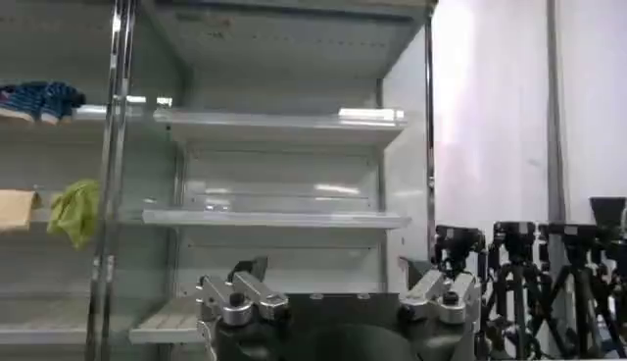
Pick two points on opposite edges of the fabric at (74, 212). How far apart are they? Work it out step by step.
Real span ≈ 20.1 cm
Edges: (69, 239), (81, 179)
Apparent span = √((81 - 69)² + (239 - 179)²) = 61 px
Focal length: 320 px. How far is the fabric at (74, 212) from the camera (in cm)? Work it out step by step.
Depth = focal length × real span / apparent span = 320 × 20.1 / 61 = 105.4 cm
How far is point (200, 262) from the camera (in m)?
1.38
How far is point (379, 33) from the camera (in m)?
1.20
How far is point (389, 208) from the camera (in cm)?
146.3
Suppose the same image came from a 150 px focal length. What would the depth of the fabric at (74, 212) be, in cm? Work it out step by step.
Depth = focal length × real span / apparent span = 150 × 20.1 / 61 = 49.4 cm
